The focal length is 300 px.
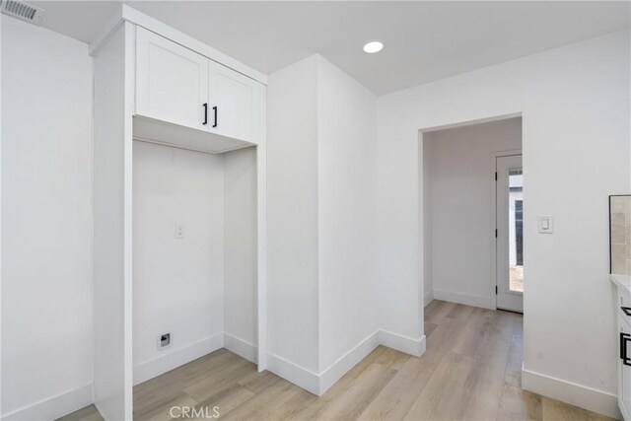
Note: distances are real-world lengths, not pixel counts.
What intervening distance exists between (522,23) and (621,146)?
103cm

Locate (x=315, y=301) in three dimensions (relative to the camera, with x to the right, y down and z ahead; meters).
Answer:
(0.00, 0.69, 2.24)

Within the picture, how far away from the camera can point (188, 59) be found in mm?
2012

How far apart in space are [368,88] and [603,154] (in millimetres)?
1864

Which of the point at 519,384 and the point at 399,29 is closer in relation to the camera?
the point at 399,29

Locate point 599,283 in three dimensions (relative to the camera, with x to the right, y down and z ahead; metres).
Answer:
(1.91, 0.49, 1.98)

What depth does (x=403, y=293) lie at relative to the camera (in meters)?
2.90

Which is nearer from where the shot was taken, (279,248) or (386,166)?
(279,248)

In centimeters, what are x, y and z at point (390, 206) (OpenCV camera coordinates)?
(76, -4, 297)

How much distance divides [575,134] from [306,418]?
2.68 meters

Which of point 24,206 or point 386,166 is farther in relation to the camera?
point 386,166

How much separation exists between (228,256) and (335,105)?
1.76 meters

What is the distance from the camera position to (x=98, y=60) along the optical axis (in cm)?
204

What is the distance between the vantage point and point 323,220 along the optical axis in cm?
228

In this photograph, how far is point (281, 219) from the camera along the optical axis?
97.3 inches

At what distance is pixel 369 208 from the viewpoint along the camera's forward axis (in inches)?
115

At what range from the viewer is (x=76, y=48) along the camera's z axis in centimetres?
204

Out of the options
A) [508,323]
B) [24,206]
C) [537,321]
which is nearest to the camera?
[24,206]

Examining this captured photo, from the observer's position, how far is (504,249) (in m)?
3.94

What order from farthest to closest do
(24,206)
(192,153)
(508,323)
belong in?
(508,323), (192,153), (24,206)

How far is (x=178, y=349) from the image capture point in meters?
2.60

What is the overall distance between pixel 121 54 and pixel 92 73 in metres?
0.56

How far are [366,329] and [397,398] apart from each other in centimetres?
71
